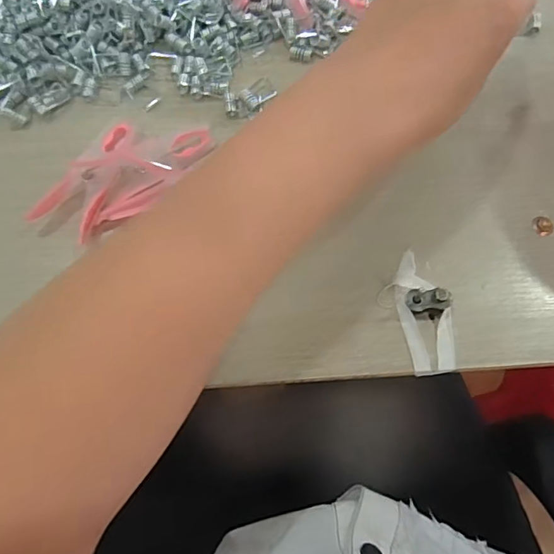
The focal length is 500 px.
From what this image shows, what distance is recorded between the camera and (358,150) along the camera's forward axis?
19.7 centimetres

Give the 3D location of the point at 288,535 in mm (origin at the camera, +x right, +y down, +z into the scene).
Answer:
(8, 160, 320)

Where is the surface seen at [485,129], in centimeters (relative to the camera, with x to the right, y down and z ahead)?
(12.8, -9.1, 29.5)

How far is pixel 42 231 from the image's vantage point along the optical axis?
277mm

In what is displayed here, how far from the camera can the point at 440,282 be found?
0.874 ft

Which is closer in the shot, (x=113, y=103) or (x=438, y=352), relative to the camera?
(x=438, y=352)

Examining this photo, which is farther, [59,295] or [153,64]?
[153,64]

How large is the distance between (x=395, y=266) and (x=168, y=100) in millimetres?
169

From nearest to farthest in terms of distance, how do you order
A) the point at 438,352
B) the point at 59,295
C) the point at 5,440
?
the point at 5,440, the point at 59,295, the point at 438,352

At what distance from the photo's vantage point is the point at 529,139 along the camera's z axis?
295mm

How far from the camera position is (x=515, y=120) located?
298mm

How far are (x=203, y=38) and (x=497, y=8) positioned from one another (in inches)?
6.89

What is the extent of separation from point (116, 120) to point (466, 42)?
198mm

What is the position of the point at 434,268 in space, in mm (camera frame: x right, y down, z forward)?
(87, -6, 269)

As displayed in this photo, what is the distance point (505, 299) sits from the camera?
26.3 cm

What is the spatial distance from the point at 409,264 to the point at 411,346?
0.145 ft

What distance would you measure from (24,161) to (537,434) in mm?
391

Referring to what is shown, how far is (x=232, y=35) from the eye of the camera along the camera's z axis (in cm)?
30.9

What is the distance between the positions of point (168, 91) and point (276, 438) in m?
0.28

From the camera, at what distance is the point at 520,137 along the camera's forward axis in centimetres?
29.4

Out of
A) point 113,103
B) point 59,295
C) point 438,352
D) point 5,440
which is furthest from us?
point 113,103

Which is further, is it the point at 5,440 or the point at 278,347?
the point at 278,347

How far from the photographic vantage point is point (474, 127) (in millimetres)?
295
